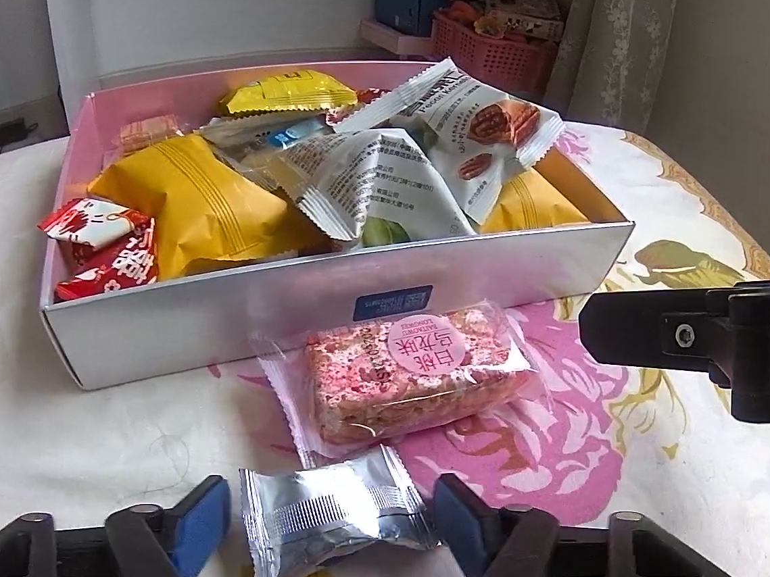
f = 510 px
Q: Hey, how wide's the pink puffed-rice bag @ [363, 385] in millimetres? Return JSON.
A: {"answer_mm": 40}
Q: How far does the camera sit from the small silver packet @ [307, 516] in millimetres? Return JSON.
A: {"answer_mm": 136}
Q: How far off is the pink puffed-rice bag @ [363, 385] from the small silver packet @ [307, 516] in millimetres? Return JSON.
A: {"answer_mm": 47}
